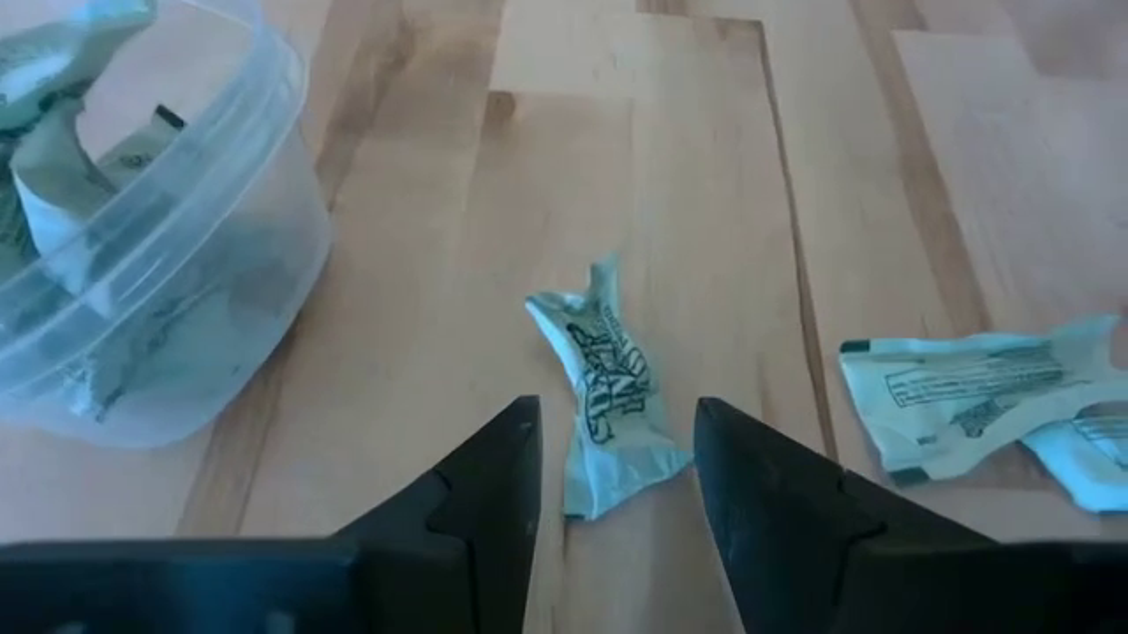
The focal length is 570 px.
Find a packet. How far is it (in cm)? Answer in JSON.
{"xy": [624, 457], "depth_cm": 10.9}
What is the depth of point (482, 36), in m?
0.184
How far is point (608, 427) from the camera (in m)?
0.111
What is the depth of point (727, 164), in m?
0.159
